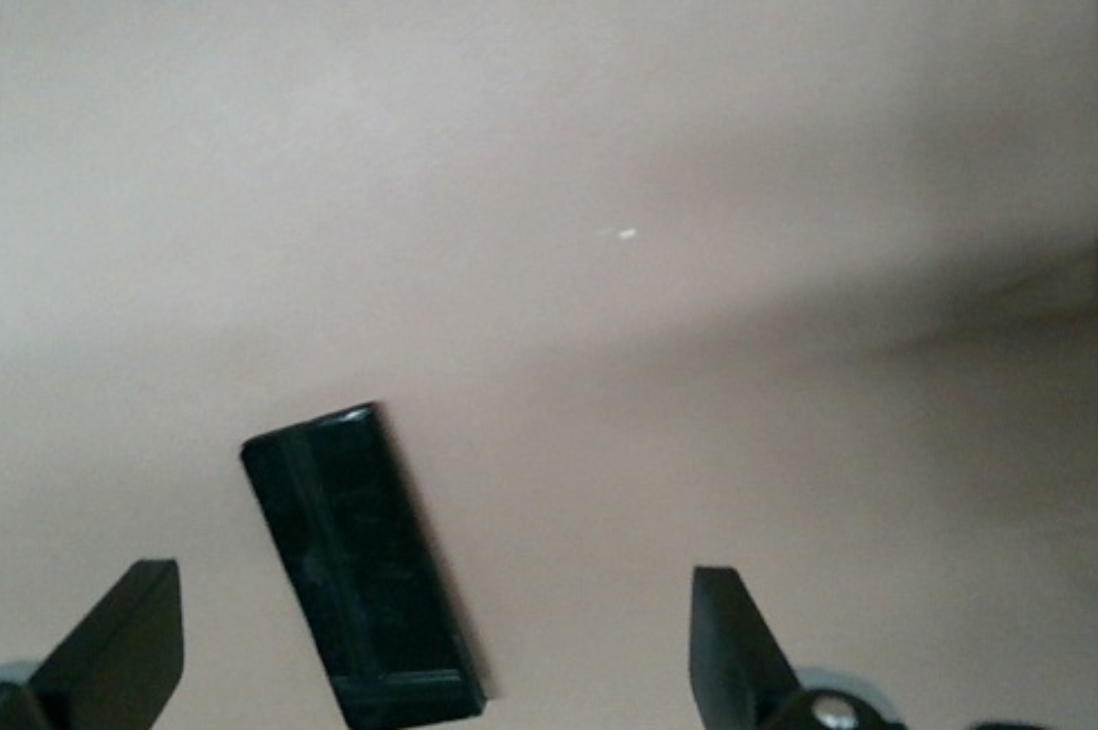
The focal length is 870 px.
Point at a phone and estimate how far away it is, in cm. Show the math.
Pixel: (364, 569)
Edge pixels: (306, 425), (420, 727)
Apparent size = √((420 - 306)² + (727 - 425)²) = 323 px
True size ≈ 16.1 cm
Depth = focal length × true size / apparent size = 870 × 16.1 / 323 = 43.4 cm
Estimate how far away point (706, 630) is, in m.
0.14
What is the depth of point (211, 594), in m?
0.43
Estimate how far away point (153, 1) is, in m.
0.38
